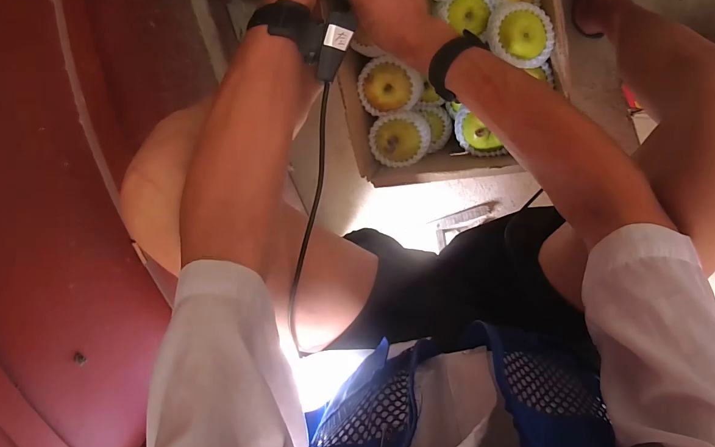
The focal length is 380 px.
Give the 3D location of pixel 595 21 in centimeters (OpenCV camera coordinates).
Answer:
(36.7, -31.6, 43.6)

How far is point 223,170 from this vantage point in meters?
0.263

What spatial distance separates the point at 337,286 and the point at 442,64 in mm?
250

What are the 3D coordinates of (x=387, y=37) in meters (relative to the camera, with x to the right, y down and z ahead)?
(0.027, -0.189, 0.347)

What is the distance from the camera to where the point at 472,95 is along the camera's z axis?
302mm

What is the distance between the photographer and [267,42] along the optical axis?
0.891 ft

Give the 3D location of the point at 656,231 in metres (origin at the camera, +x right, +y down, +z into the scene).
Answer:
(0.189, 0.009, 0.184)

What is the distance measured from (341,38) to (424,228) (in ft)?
1.618

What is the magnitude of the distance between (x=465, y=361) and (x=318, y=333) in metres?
0.184

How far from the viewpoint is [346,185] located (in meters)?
0.780

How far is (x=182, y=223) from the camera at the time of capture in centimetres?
26.8

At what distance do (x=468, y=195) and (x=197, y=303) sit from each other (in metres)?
0.586

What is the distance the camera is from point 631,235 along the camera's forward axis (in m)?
0.193

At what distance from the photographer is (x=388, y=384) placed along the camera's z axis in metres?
0.269

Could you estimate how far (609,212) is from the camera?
210 millimetres

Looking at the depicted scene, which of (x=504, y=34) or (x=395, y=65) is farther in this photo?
(x=395, y=65)

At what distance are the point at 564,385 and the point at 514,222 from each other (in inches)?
9.91

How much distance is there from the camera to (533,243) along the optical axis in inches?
15.73

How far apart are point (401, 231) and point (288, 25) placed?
1.715ft
